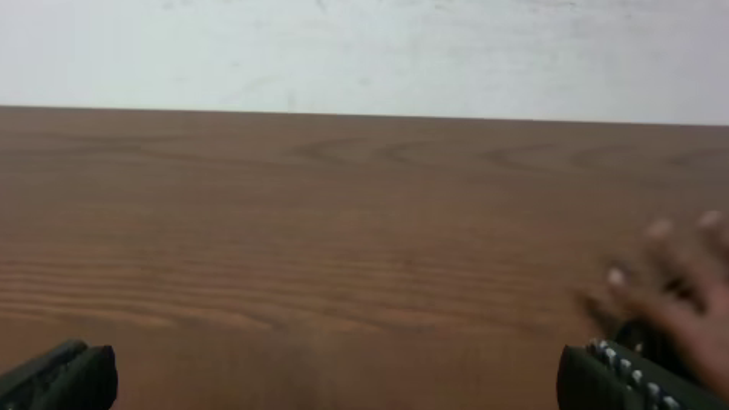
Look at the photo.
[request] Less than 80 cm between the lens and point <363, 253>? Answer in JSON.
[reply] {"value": true}
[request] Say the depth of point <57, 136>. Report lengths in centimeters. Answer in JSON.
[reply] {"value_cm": 52.3}
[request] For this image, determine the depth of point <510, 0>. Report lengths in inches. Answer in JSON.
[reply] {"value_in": 21.6}
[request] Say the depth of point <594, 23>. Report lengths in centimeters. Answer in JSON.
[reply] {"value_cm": 56.5}
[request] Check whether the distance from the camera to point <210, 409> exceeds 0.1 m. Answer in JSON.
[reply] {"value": true}
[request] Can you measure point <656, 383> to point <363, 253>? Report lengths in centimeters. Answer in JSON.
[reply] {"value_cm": 30.9}
